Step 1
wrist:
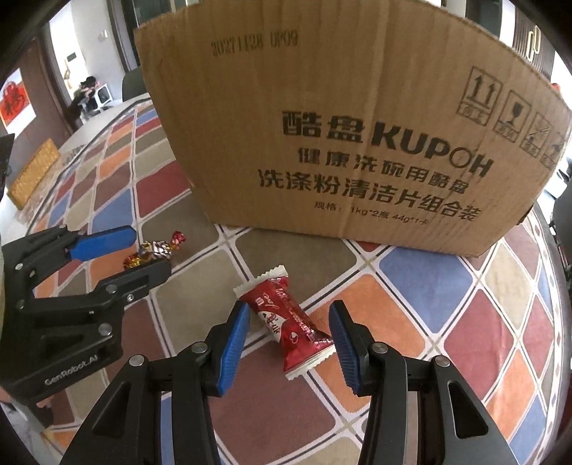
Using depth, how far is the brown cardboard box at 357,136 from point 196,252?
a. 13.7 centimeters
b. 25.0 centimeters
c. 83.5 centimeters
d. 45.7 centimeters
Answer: a
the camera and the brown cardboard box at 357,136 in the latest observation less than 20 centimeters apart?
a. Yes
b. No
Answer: a
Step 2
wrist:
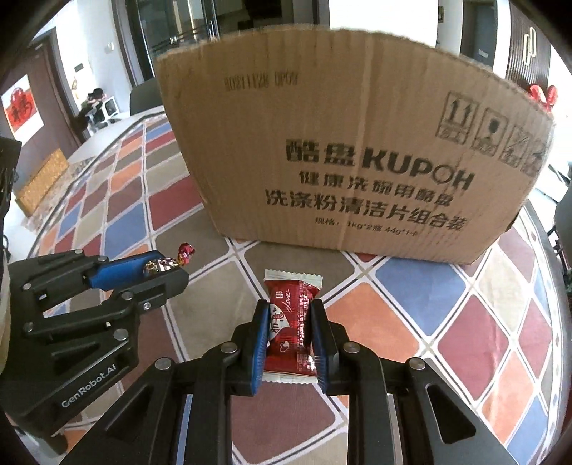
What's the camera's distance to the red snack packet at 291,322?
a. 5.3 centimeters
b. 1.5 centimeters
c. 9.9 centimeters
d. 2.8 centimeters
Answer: c
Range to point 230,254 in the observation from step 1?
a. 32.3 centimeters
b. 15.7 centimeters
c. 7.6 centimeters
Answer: b
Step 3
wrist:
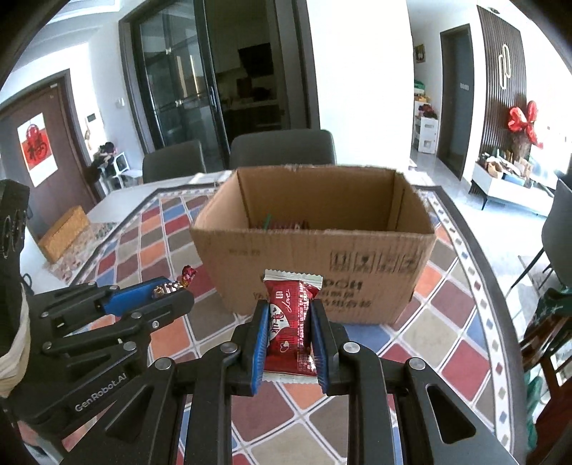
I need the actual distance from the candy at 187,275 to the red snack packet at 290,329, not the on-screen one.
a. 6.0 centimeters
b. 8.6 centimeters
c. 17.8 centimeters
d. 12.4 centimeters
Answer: b
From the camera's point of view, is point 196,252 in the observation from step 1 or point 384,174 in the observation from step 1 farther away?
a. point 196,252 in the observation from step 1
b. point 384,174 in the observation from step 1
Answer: a
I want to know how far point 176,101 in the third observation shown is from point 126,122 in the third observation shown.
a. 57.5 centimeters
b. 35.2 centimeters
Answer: a
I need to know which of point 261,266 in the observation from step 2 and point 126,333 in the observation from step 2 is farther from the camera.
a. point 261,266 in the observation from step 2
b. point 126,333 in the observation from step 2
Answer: a
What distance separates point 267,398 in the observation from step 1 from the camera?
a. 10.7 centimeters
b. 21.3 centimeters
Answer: a
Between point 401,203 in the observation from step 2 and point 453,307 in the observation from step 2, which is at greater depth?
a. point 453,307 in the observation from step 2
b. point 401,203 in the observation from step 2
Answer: a
